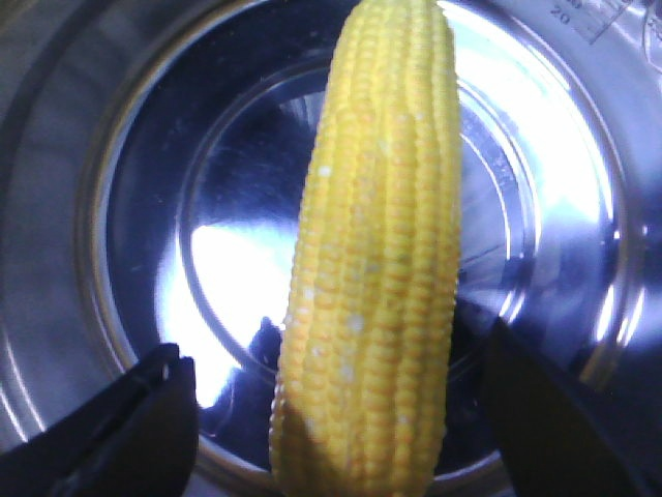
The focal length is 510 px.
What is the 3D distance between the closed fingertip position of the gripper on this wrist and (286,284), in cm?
6.3

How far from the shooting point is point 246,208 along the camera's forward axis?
0.593ft

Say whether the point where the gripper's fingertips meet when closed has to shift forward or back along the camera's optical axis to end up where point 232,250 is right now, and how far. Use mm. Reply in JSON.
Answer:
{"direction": "forward", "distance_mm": 62}

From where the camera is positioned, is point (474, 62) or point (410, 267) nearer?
point (410, 267)

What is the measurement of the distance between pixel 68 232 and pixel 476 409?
0.471 ft

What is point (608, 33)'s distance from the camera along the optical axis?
0.156 meters

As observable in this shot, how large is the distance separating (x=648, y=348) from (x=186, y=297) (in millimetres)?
148

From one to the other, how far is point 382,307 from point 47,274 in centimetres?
11.0

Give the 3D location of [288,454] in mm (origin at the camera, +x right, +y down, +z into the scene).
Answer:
(-9, 47, 110)

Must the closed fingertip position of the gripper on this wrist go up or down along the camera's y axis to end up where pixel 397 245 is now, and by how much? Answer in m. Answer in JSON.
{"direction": "up", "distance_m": 0.030}

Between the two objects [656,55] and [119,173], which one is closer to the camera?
[656,55]

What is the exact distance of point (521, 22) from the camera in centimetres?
17.5

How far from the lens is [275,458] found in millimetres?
112

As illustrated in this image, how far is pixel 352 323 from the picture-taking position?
0.107m

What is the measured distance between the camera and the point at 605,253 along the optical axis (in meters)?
0.171

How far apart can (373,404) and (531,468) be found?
0.101 ft

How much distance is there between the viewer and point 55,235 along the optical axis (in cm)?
16.0

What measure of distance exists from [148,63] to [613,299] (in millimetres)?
173

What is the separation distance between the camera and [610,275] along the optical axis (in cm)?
17.0

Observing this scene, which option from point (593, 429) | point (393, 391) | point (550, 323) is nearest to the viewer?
point (593, 429)

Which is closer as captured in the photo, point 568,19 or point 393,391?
point 393,391

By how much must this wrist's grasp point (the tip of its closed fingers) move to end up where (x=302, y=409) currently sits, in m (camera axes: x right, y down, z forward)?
(-0.008, 0.005, -0.008)

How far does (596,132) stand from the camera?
171mm

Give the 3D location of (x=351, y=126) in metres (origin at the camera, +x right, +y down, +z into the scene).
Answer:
(0.005, -0.026, 0.119)

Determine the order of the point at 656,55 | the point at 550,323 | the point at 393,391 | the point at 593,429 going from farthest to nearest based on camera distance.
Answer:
the point at 550,323
the point at 656,55
the point at 393,391
the point at 593,429

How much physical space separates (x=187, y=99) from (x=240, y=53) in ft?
0.083

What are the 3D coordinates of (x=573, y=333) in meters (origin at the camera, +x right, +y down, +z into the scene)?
(0.082, 0.033, 0.172)
